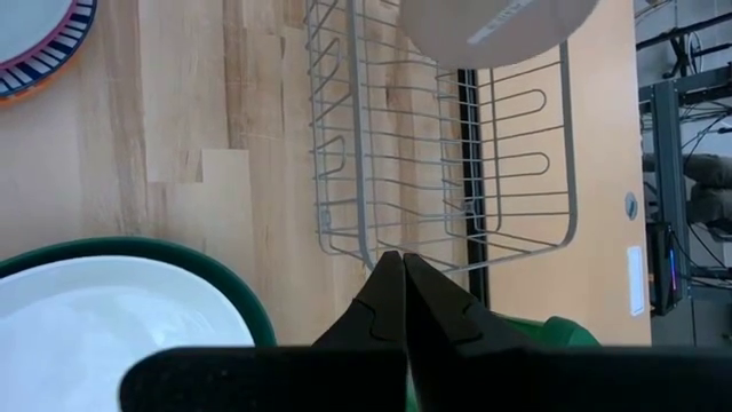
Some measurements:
Looking at this frame, should the TCP go left to align with the blue-striped plate at 21,76? (Y/N) Y
Please tell me how far I should go up or down in the gripper's frame to center on the blue-striped plate at 21,76. Up: 0.051 metres
tcp to the blue-striped plate at 21,76 along the approach axis, how far ~0.158 metres
